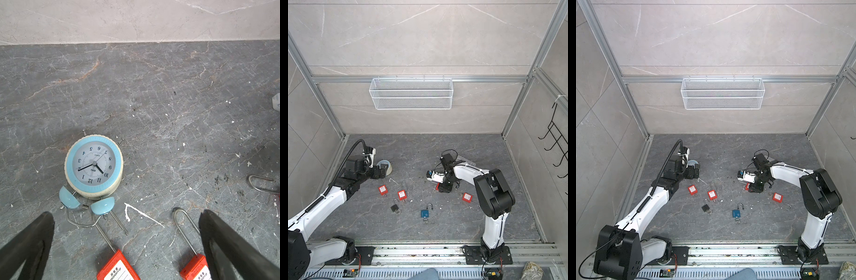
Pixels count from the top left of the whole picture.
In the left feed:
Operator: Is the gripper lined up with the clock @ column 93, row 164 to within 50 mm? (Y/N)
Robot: N
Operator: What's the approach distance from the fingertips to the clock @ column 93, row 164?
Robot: Around 118 mm to go.
